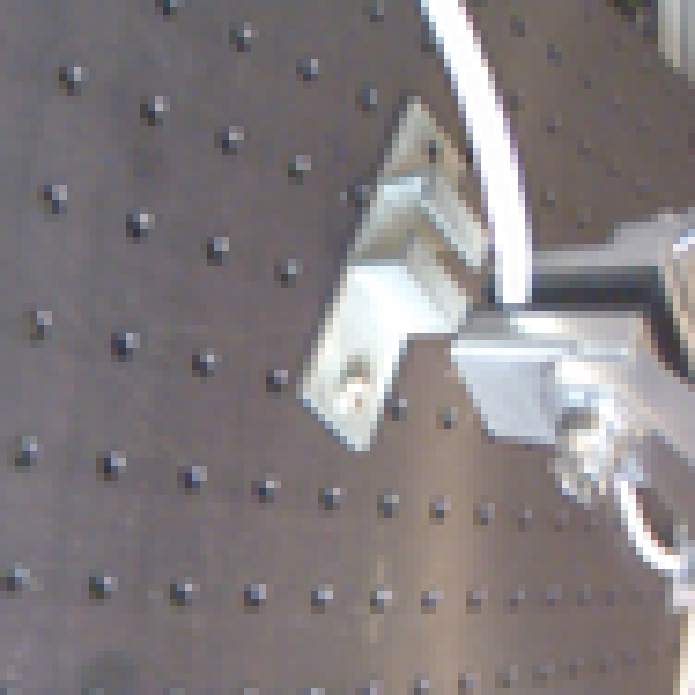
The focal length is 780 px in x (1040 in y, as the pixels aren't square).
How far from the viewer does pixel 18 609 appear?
7.21 inches

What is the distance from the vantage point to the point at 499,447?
0.969 ft

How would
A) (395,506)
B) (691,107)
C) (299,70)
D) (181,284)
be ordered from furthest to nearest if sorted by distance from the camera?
(691,107) → (395,506) → (299,70) → (181,284)

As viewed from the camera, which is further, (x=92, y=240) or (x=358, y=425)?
(x=358, y=425)

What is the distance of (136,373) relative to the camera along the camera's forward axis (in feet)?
0.671

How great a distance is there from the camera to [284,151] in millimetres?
234

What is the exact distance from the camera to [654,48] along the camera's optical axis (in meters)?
0.376

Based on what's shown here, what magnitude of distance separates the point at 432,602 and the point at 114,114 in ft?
0.552

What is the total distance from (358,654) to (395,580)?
0.023 m

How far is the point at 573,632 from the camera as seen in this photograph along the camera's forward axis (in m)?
0.329

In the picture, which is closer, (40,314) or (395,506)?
(40,314)

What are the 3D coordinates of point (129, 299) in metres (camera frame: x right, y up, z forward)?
(-0.059, 0.010, 0.203)

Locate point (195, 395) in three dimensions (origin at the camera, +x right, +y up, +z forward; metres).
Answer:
(-0.043, -0.010, 0.216)

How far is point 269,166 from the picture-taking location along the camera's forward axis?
23.0cm

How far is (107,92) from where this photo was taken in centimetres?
19.8

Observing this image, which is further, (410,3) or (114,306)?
(410,3)

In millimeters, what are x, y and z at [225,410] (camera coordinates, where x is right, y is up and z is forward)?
(-35, -14, 221)

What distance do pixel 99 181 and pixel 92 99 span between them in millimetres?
17

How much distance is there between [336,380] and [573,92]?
0.162 metres

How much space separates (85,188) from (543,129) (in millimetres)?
196

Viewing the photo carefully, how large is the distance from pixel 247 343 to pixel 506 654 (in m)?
0.152

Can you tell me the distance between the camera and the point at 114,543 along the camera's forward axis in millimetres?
200

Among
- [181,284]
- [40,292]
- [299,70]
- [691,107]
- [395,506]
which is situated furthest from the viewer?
[691,107]
